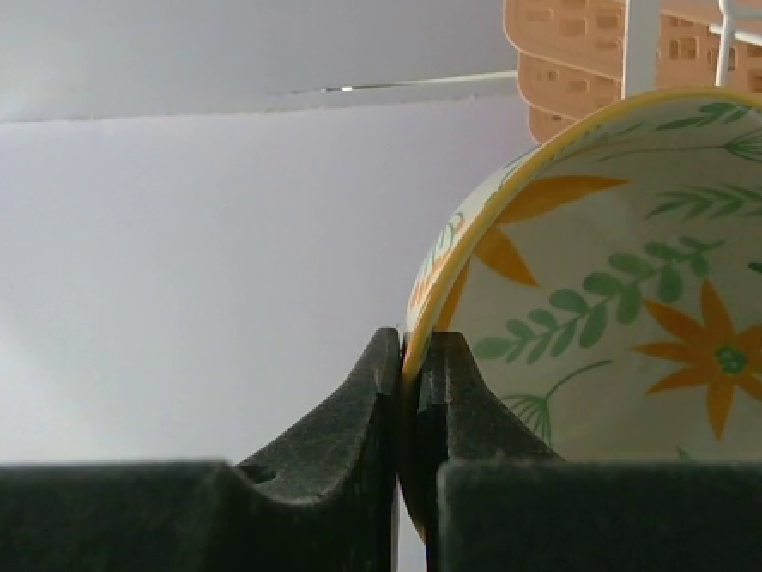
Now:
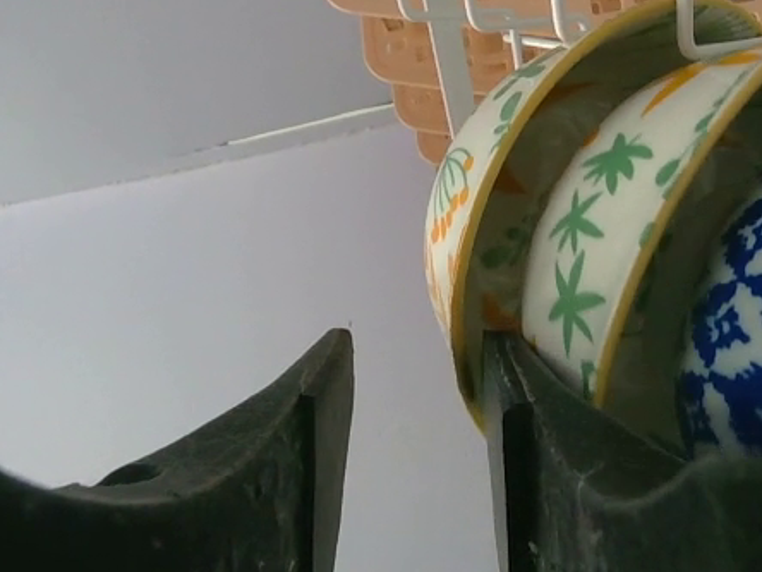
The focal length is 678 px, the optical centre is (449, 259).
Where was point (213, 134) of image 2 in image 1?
[314, 79]
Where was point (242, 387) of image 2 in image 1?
[305, 340]
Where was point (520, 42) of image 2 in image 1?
[732, 35]
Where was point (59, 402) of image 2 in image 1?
[122, 323]
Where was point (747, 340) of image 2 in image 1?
moved
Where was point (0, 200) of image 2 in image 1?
[93, 112]
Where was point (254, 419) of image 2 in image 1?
on the gripper
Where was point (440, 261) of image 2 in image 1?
moved
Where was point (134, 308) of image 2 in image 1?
[208, 242]
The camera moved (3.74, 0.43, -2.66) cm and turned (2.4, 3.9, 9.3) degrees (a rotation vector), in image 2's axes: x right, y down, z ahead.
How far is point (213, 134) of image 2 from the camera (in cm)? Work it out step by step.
Same point in image 1: (314, 79)
Lens distortion: small
Corrected for the turn = (314, 79) rotated by (-2.4, -3.9, -9.3) degrees = (242, 134)
Disparity in x = 242 − 213 = 29 px
Pixels from centre = 242 − 449 = -207 px
Depth = (focal length × move right − pixels from centre × move ahead) / disparity = (678 × 3.74 − (-207) × (-2.66)) / 29 = (2535.72 − 550.62) / 29 = 1985.1 / 29 = 68.5 cm
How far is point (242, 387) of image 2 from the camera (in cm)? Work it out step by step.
Same point in image 1: (305, 340)
Lens distortion: small
Corrected for the turn = (305, 340) rotated by (-2.4, -3.9, -9.3) degrees = (273, 397)
Disparity in x = 273 − 242 = 31 px
Pixels from centre = 273 − 449 = -176 px
Depth = (focal length × move right − pixels from centre × move ahead) / disparity = (678 × 3.74 − (-176) × (-2.66)) / 31 = (2535.72 − 468.16) / 31 = 2067.56 / 31 = 66.7 cm
